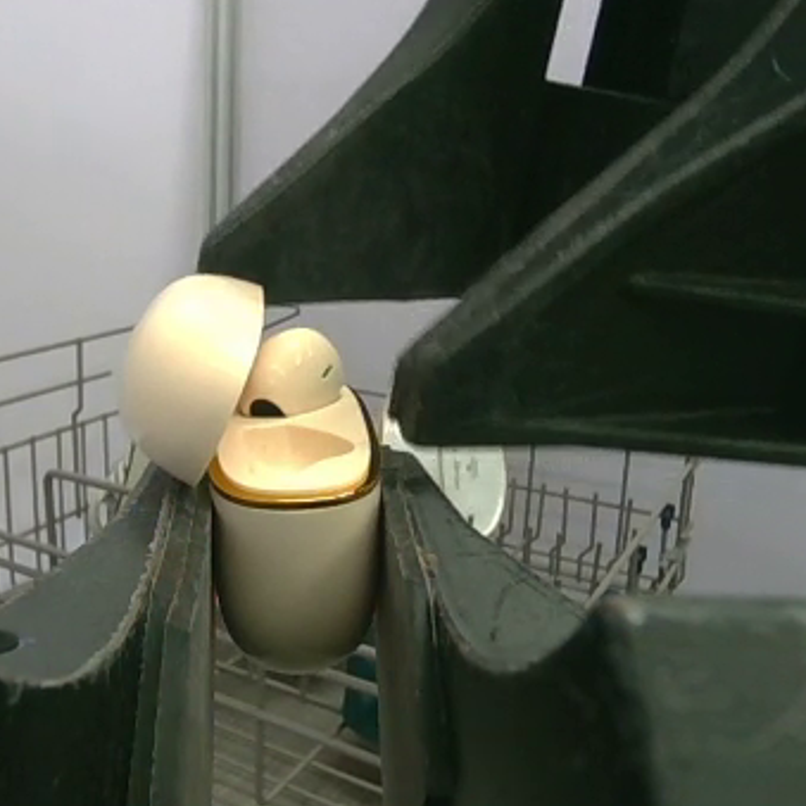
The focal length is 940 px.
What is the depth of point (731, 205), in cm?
13.0
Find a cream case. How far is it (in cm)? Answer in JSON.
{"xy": [257, 417], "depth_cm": 12.1}
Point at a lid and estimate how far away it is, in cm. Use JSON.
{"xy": [193, 345], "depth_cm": 10.9}
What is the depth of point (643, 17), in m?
0.197
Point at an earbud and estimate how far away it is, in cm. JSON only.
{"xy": [296, 376], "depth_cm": 12.3}
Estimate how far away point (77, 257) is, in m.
0.917
